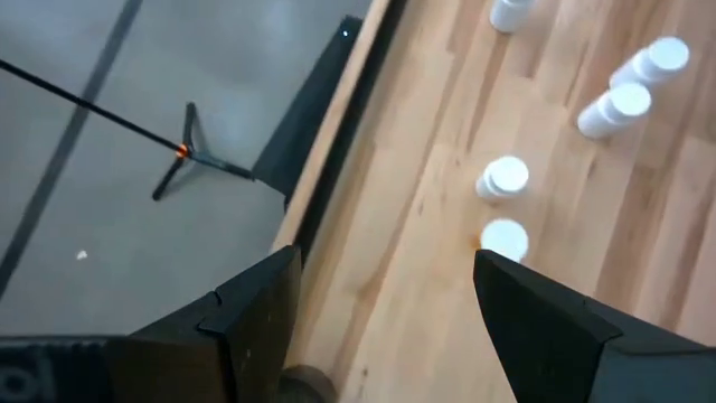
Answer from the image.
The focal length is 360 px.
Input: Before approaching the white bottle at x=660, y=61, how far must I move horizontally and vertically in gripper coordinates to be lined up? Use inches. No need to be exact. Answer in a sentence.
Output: Aligning the claw with the white bottle at x=660, y=61 in the gripper's frame takes 11 in right and 3 in up.
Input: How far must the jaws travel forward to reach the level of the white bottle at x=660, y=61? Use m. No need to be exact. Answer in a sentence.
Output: Along the gripper's pointing direction, the white bottle at x=660, y=61 lies ahead of the fingertips by 0.29 m.
